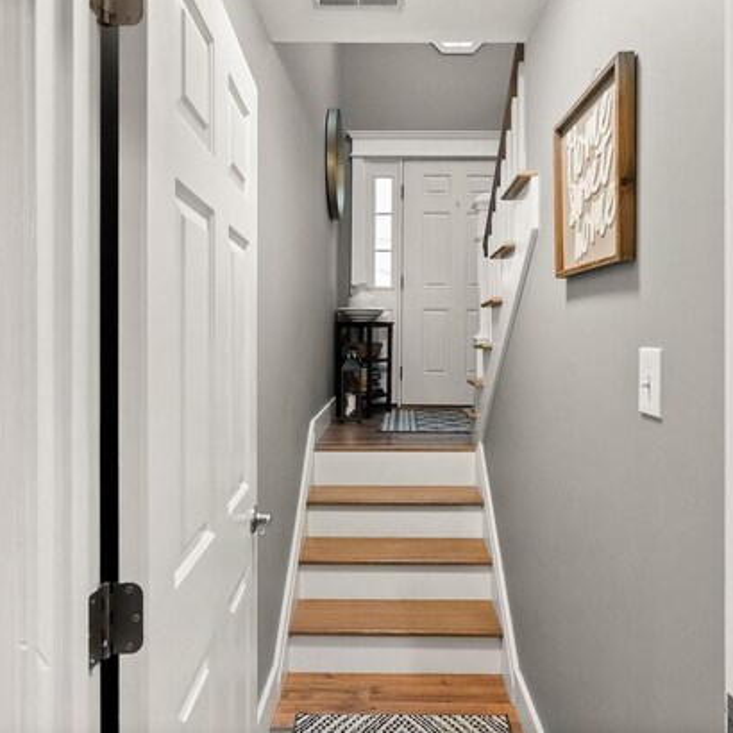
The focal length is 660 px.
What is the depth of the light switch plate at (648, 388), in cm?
115.3
